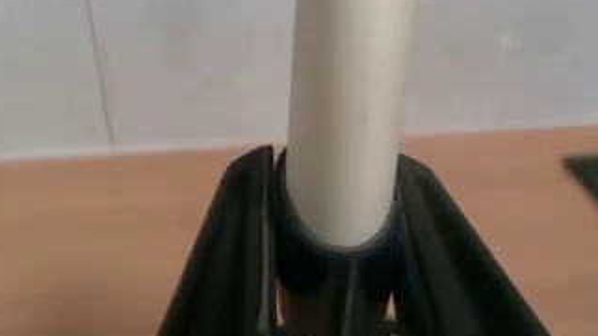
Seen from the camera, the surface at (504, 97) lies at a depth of 77.1 cm.
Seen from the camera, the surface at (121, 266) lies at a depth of 52.0 cm.
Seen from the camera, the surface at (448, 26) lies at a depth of 70.4 cm.
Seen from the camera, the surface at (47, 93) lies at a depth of 66.4 cm.
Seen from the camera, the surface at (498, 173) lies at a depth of 70.1 cm.
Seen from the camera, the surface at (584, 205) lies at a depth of 66.4 cm.
